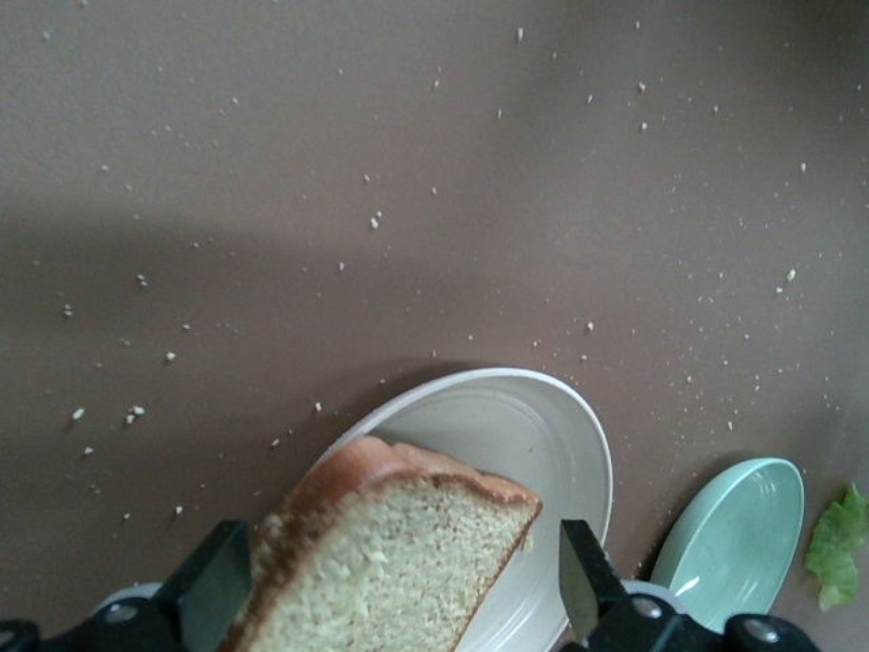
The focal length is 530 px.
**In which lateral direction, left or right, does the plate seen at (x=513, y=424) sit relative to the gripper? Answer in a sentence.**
In this image, the plate seen at (x=513, y=424) sits on the gripper's right.

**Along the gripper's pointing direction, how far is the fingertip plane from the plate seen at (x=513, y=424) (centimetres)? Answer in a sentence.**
To be level with the plate seen at (x=513, y=424), the gripper must still advance 10.4cm.

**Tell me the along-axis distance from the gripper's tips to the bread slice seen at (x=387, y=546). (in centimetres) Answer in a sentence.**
In the gripper's forward direction, the gap from the tips to the bread slice seen at (x=387, y=546) measures 2.6cm.

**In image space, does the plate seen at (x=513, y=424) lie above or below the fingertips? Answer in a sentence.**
In the shot, the plate seen at (x=513, y=424) is above the fingertips.

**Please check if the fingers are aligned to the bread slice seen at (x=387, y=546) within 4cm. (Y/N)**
Y.

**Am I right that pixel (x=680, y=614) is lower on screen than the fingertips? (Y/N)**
Y.

